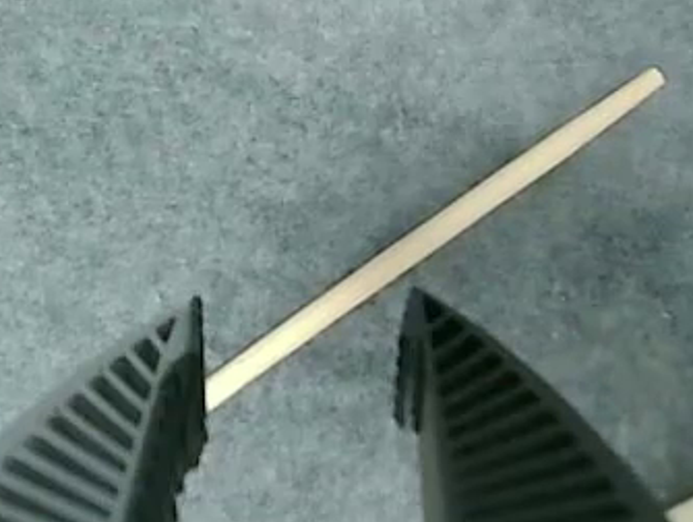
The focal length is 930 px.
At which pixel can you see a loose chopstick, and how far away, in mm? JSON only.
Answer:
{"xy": [491, 197], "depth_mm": 188}

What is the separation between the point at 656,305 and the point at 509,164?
1.57 inches

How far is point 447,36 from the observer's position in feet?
0.623

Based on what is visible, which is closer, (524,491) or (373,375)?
(524,491)

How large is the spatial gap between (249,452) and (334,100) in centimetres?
7.2

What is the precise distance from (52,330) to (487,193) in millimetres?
91

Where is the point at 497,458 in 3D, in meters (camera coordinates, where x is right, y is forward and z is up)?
(0.016, 0.101, -0.020)

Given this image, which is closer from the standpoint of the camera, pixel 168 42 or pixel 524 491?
pixel 524 491

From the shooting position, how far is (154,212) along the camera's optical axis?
18.7 cm

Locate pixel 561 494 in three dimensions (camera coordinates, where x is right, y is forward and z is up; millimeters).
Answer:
(21, 95, -22)

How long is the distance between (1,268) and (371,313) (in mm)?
75

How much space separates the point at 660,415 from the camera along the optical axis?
0.629 feet

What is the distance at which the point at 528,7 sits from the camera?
191 millimetres

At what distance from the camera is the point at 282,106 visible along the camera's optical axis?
0.188 meters

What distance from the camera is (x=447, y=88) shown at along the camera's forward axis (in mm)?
190

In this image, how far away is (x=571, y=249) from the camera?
19.1 centimetres

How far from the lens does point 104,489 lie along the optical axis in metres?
0.095
